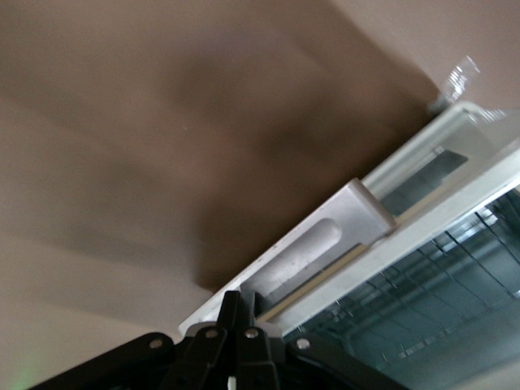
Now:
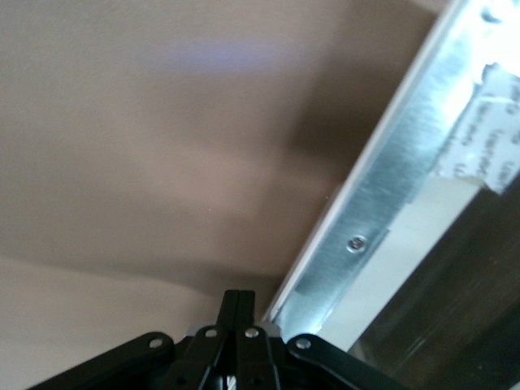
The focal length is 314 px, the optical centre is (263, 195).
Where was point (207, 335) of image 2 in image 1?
on the gripper
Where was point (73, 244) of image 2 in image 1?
[32, 34]
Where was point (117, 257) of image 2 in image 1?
[69, 59]
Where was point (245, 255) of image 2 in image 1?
[171, 86]
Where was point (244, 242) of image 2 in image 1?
[173, 75]
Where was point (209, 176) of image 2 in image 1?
[161, 14]
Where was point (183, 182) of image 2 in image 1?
[141, 11]
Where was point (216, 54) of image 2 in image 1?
out of view
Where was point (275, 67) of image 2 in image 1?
out of view
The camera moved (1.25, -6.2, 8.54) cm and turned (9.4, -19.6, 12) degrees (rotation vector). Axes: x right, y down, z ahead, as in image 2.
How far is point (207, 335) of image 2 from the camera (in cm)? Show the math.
Match in image 1: it moves with the camera, so can't triangulate
Depth by eye ~ 10.6 cm
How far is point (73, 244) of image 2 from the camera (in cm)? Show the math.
Match in image 1: (32, 34)
Lens distortion: small
Without the rotation = (32, 34) rotated by (-9.4, 19.6, -12) degrees = (159, 145)
Parallax in y = 145 - 244 = -99 px
Pixels from centre = 145 - 195 = -50 px
Depth = (focal length * move down - pixels from centre * move ahead) / parallax = (314 * (-6.2) - (-50) * 8.54) / (-99) = (-1946.8 - (-427)) / (-99) = -1519.8 / (-99) = 15.4 cm
